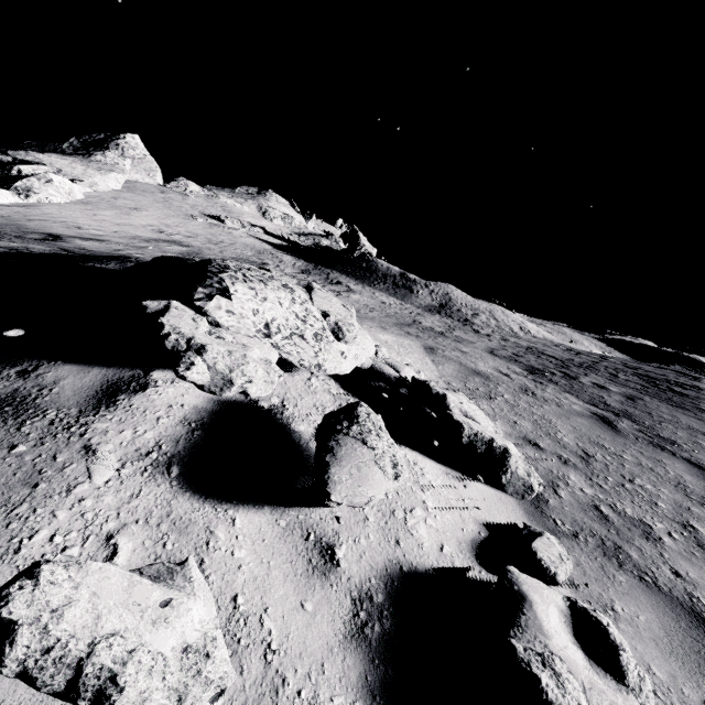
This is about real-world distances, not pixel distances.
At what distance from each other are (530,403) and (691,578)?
12.8 ft

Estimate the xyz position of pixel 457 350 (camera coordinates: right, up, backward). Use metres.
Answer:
(3.16, 0.05, -10.59)

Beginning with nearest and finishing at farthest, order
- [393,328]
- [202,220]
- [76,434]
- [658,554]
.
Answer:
[76,434] → [658,554] → [393,328] → [202,220]

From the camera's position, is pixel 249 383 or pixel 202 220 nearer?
pixel 249 383

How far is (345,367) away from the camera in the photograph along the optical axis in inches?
150

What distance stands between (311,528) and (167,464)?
103 cm

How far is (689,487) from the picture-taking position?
489 centimetres

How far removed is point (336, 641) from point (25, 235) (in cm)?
1998

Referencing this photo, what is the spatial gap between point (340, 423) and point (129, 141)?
188 ft

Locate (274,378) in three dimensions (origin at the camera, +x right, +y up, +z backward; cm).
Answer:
(-57, -19, -259)

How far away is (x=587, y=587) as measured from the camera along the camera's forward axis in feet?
8.80

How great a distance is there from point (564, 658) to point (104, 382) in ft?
11.8

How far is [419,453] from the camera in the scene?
12.0 ft

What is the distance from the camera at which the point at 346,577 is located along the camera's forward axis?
6.79 feet

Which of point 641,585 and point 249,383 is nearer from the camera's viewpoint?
point 249,383

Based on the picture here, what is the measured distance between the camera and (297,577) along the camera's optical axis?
1969 millimetres

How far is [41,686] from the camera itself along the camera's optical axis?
0.93 meters

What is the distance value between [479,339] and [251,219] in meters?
38.9

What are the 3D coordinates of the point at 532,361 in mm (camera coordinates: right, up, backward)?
(6347, -330, -12422)

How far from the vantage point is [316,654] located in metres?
1.67

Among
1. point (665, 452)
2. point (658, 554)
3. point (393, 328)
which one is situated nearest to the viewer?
point (658, 554)

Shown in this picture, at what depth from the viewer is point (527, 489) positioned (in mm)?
3777

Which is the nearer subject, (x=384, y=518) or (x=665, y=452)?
(x=384, y=518)
